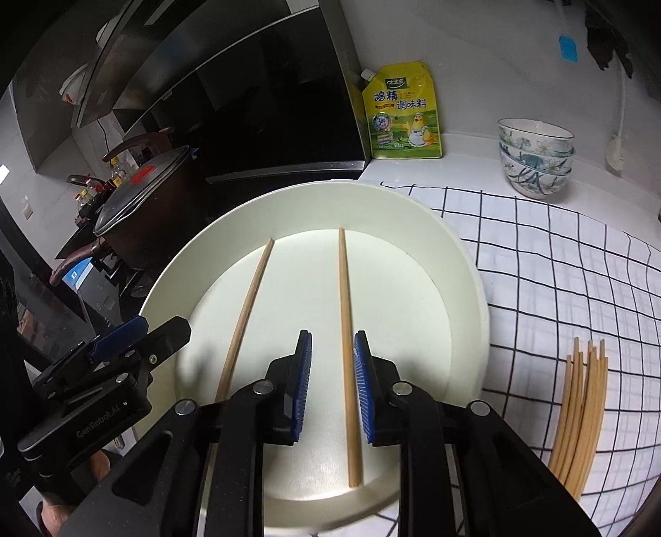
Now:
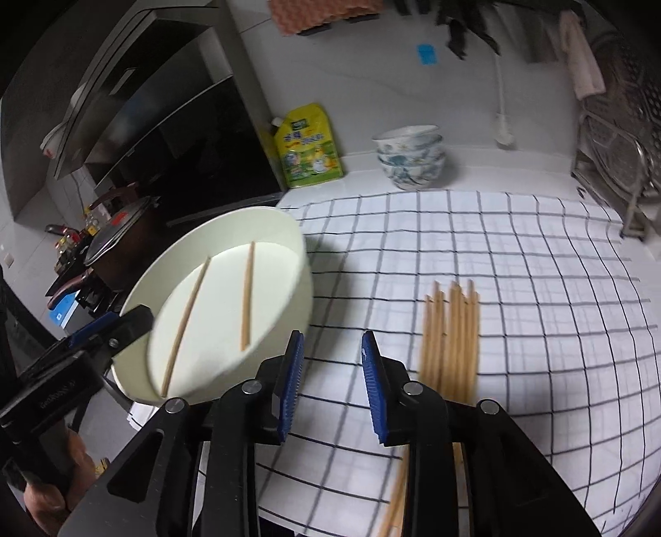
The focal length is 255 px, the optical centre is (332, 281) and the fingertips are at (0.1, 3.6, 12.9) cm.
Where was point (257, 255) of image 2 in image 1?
[352, 250]
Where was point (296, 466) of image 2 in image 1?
out of view
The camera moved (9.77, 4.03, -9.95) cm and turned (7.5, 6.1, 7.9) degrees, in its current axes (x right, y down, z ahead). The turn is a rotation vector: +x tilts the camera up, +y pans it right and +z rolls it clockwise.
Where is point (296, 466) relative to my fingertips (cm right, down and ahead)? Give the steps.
Same point in image 1: out of view, so can't triangulate
Estimated depth ≈ 17.2 cm
Right of the camera ≈ -3.0 cm
Down from the camera ≈ 15.6 cm
Offset = (right, down, depth) - fingertips = (-3.0, 15.6, 17.2) - (0.1, 3.6, 12.9) = (-3.1, 12.0, 4.3) cm
Would the fingertips close on that exact spot? no
